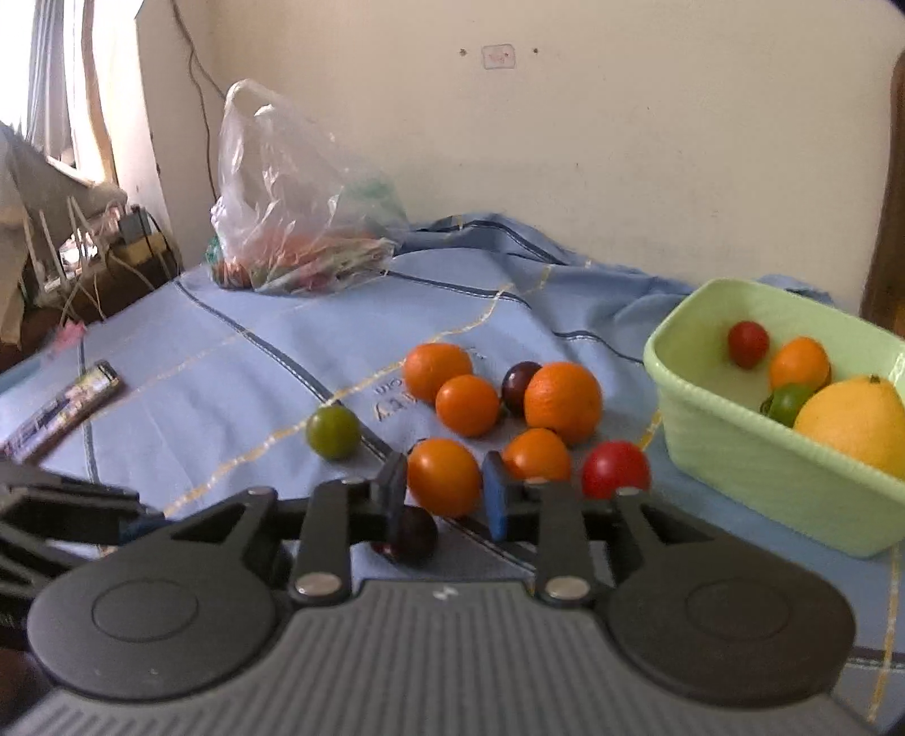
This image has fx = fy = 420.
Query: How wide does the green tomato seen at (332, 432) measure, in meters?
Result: That'd be about 0.028 m.
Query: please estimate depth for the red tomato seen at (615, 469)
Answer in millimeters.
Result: Estimated at 147 mm.
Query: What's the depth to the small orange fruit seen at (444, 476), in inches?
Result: It's roughly 5.9 in from the lens.
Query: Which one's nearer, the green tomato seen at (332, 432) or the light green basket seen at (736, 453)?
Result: The light green basket sits closer.
